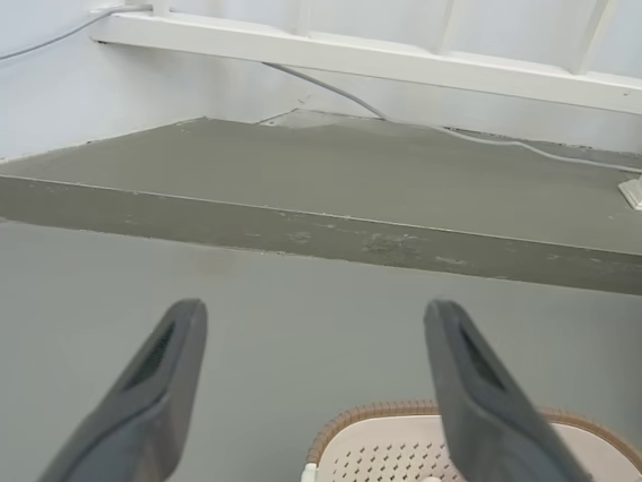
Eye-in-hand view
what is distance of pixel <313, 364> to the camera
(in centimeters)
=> around 64.1 cm
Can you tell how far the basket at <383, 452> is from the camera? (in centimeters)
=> around 45.9 cm
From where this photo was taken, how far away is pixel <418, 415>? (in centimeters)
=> around 44.8 cm
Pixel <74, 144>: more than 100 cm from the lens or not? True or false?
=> false
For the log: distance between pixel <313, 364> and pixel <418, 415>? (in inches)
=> around 8.4 in
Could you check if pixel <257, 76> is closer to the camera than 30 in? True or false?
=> false
